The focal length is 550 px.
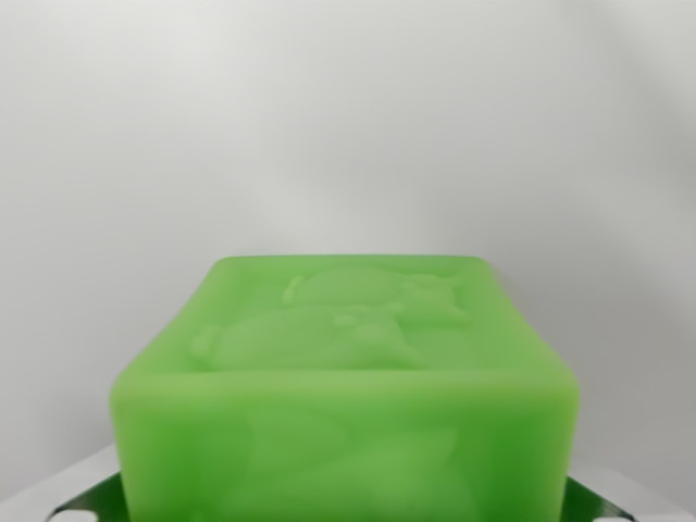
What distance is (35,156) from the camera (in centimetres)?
10.7

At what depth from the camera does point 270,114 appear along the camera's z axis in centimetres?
10.6

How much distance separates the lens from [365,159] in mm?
108

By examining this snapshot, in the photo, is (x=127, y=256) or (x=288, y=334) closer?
(x=288, y=334)

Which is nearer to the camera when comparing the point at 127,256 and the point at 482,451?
the point at 482,451

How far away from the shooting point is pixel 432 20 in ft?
0.333

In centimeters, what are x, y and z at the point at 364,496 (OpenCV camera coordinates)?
(0.1, 3.1, 7.3)

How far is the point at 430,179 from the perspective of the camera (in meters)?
0.109

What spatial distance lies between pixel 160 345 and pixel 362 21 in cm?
6.7

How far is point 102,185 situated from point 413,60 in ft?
0.213

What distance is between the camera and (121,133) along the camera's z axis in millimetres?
106

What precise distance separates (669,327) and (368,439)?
0.082m

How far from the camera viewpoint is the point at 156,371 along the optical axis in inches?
2.76

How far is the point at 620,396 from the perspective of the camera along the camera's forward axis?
12.3 centimetres

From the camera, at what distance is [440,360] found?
7.5 cm

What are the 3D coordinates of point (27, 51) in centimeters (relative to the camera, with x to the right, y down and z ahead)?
(-6.1, -3.9, 10.2)

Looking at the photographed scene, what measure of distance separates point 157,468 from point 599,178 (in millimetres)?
94

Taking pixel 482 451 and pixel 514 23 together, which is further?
pixel 514 23

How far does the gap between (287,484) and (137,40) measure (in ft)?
0.269

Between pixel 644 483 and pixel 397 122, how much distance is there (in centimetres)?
10.1

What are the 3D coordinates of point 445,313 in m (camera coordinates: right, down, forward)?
(0.014, 0.008, 0.086)
